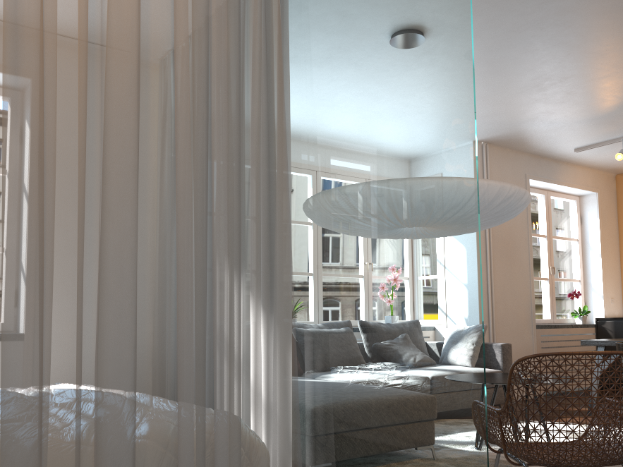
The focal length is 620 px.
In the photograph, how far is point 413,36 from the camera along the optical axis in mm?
2592

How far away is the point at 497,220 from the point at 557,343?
3.96 m

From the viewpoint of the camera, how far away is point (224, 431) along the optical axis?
153 centimetres

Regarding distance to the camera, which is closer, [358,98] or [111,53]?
[111,53]

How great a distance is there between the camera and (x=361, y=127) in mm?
2821

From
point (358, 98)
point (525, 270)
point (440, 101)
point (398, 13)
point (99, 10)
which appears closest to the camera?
point (99, 10)

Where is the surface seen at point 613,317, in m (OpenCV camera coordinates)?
(3.87, 1.07, 8.00)

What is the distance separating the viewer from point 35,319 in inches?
51.2

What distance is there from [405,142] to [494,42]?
227 cm

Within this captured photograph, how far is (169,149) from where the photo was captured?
159cm

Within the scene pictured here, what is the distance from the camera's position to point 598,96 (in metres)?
5.52

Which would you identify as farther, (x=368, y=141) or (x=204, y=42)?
(x=368, y=141)

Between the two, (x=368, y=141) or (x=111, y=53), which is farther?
(x=368, y=141)

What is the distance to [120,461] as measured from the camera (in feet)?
4.48

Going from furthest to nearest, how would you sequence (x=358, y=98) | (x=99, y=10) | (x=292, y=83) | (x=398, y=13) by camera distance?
(x=292, y=83) → (x=358, y=98) → (x=398, y=13) → (x=99, y=10)

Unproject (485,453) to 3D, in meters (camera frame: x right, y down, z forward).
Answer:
(0.60, 0.76, 2.13)

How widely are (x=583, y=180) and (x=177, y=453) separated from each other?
755 cm

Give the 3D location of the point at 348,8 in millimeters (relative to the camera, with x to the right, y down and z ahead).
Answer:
(173, -1041, 2964)

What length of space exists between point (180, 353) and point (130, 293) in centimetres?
20

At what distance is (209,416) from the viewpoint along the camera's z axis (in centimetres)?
161

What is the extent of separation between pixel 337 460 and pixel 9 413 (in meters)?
1.81

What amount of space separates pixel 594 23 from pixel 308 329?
9.39 feet

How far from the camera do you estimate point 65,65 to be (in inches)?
56.5
